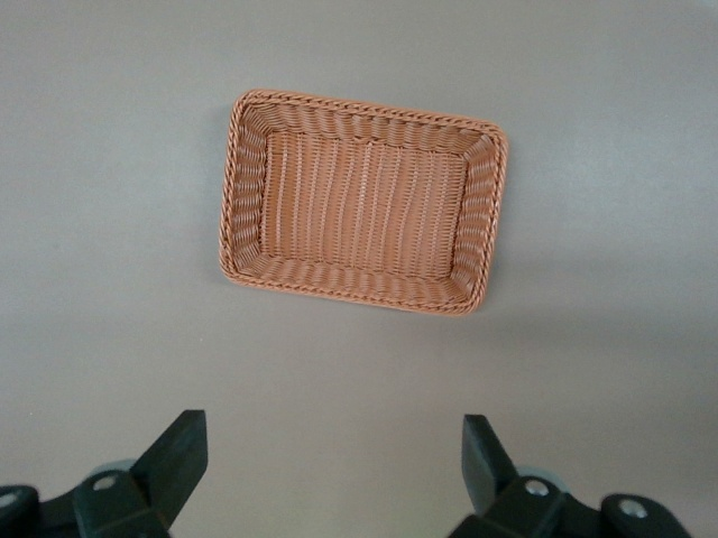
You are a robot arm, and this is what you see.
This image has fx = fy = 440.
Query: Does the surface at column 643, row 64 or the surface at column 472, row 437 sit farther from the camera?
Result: The surface at column 643, row 64, by depth.
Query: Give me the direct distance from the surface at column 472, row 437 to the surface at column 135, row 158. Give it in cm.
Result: roughly 62 cm
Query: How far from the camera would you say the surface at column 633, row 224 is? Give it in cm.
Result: Its depth is about 59 cm.
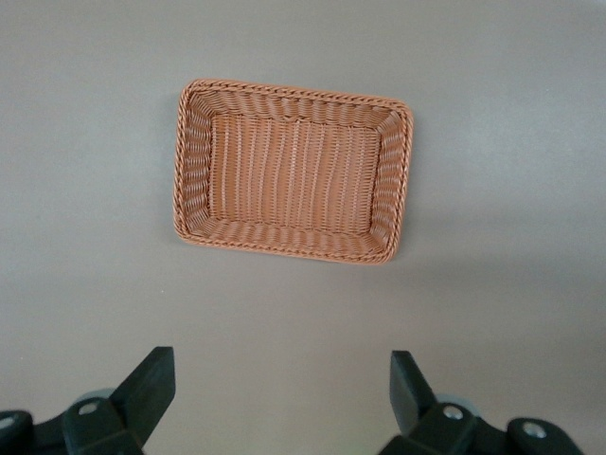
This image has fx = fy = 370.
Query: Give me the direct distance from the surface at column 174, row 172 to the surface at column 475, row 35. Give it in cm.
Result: roughly 51 cm
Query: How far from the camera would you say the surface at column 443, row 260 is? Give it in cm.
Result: Its depth is about 62 cm.
